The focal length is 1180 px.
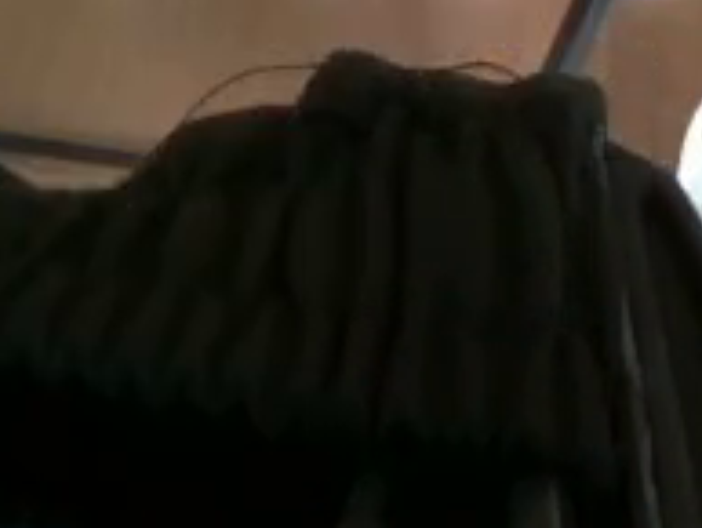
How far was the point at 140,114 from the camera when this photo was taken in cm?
139.2

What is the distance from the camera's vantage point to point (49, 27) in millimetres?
1417

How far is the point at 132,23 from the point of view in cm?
142.1

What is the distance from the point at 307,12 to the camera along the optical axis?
1.429m

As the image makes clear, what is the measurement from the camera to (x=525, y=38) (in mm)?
1427

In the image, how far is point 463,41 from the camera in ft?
4.676

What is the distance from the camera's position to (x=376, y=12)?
1.431 m
